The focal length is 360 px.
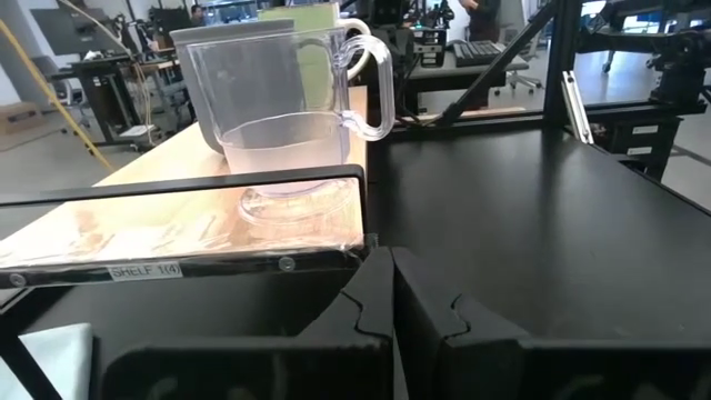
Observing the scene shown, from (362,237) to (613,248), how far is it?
1.072 ft

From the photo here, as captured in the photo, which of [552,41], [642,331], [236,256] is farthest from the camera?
[552,41]

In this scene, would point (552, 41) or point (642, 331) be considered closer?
point (642, 331)

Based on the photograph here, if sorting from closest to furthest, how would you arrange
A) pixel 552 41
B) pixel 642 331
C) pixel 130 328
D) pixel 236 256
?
pixel 236 256 → pixel 642 331 → pixel 130 328 → pixel 552 41

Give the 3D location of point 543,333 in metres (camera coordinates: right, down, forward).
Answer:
(0.144, 0.102, 0.278)

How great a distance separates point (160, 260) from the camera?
0.16 meters

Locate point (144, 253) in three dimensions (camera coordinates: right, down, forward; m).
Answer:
(-0.100, 0.024, 0.168)

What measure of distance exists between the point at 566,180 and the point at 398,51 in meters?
0.29

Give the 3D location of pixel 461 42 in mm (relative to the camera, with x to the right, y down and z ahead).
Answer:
(396, -615, 1371)

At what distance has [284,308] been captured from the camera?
1.109 ft

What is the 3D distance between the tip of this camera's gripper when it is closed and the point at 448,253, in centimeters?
28.8

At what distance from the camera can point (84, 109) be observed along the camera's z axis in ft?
13.44

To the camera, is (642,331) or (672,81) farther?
(672,81)

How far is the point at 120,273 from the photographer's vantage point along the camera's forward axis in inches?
6.51

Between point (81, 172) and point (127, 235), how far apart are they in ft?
13.05

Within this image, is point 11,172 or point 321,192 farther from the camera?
point 11,172

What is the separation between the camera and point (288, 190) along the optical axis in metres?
0.20

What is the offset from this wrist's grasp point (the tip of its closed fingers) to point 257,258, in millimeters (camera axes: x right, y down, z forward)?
(-55, 5, 49)

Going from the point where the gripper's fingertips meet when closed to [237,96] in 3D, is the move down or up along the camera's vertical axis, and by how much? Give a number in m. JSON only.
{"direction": "up", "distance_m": 0.065}

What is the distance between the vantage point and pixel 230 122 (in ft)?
0.53

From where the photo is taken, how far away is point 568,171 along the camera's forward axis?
0.52 m

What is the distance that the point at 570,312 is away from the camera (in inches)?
11.52

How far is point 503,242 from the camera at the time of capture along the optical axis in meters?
0.39

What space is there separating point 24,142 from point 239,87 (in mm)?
5959

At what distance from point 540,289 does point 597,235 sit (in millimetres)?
119

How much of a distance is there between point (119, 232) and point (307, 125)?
11.7 cm

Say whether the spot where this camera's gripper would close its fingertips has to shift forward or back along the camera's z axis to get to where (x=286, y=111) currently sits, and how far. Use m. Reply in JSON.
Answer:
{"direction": "forward", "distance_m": 0.051}
